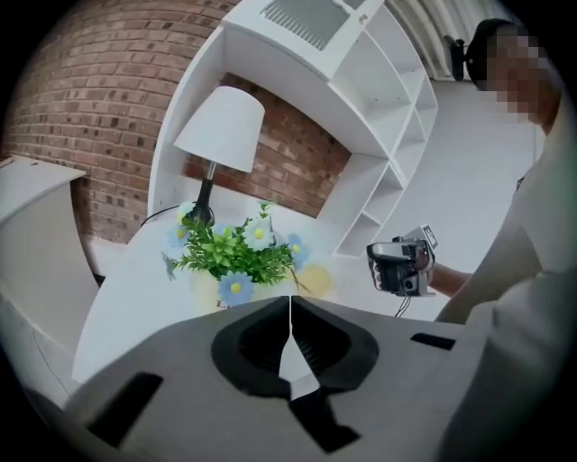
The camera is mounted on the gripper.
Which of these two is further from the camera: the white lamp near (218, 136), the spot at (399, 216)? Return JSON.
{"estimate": "spot at (399, 216)"}
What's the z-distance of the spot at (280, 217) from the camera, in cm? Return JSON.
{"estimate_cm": 69.4}
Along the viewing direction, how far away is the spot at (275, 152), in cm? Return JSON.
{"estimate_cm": 58.7}
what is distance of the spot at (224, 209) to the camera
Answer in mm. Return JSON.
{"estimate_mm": 520}
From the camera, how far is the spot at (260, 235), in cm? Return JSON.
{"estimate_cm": 14.9}
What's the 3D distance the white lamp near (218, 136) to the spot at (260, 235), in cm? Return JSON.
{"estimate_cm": 23.9}
